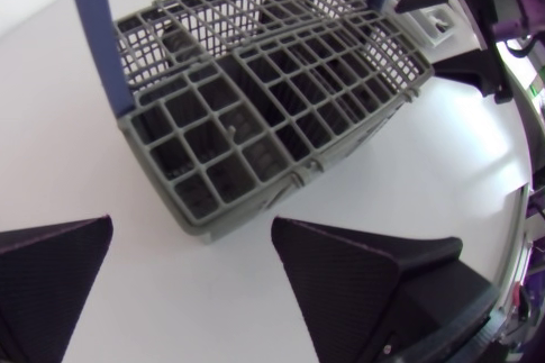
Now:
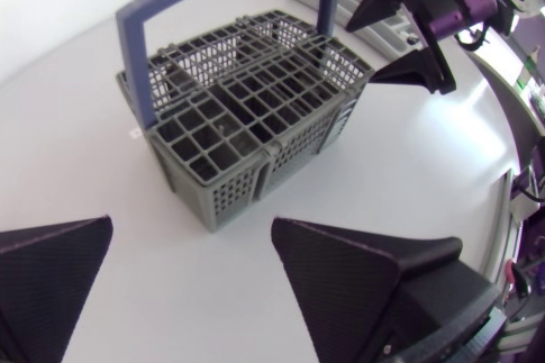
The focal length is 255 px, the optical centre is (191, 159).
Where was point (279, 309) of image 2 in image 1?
[298, 337]
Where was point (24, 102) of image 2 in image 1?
[4, 73]
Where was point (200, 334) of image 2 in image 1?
out of view
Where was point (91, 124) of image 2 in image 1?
[77, 98]
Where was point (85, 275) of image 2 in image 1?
on the gripper
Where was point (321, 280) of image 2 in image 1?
on the gripper
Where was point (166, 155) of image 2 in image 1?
moved
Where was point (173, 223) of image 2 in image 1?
[177, 232]
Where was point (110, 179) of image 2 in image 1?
[98, 170]
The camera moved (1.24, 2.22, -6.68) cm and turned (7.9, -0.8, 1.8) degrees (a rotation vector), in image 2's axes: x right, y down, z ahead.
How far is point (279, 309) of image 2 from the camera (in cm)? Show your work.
Match in image 1: (298, 337)
Lens distortion: too large to triangulate
Estimated depth ≈ 20.7 cm
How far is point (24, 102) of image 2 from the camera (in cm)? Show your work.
Match in image 1: (4, 73)
Lens distortion: too large to triangulate
Estimated depth ≈ 41.6 cm
